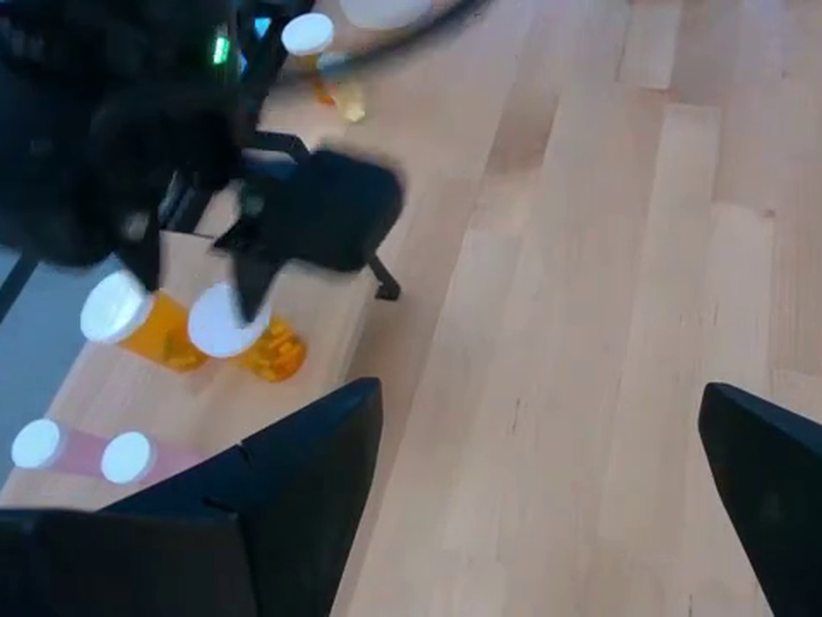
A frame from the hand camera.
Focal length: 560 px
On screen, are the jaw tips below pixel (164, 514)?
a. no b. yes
a. no
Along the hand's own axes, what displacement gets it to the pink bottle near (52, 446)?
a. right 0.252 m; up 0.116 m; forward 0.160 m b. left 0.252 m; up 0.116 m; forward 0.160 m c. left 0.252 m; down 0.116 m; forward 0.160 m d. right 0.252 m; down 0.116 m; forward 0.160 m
c. left 0.252 m; down 0.116 m; forward 0.160 m
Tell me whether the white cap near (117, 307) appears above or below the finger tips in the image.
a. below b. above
b. above
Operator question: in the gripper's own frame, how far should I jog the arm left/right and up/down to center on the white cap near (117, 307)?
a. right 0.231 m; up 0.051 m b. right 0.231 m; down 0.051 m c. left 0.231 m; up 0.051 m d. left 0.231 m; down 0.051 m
d. left 0.231 m; down 0.051 m
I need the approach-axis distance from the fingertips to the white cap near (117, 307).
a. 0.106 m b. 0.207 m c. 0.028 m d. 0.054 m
b. 0.207 m
